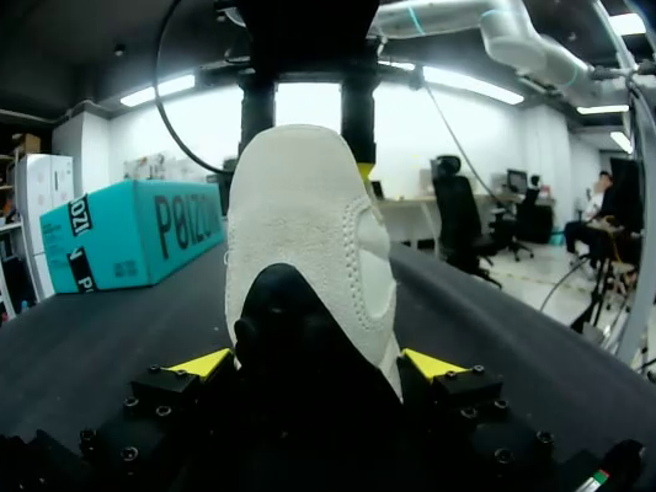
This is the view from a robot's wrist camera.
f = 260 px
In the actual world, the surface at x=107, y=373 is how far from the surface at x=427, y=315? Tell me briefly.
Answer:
~0.245 metres
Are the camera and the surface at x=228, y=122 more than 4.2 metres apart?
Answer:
No.
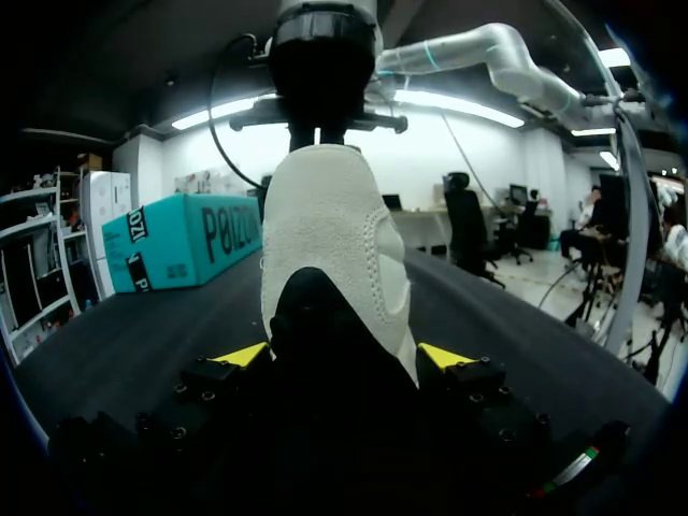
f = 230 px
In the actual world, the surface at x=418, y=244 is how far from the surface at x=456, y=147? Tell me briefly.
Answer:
~1.787 metres
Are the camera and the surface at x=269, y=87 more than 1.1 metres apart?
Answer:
Yes.
